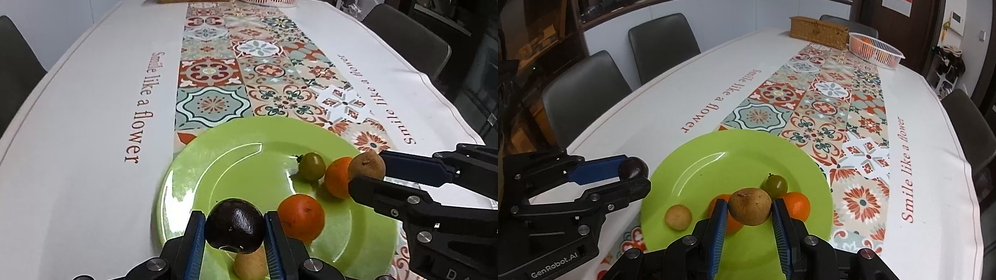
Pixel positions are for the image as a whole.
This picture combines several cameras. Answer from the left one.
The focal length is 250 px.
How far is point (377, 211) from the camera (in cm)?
12.2
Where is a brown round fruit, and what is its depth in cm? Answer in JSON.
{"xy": [366, 165], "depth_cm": 14.0}
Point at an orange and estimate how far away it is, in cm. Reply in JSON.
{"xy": [302, 217], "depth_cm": 18.0}
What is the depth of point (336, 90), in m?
0.376
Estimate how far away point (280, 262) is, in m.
0.083
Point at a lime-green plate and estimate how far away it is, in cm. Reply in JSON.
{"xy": [196, 170], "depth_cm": 23.1}
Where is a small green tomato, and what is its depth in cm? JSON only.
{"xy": [311, 165], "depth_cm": 23.0}
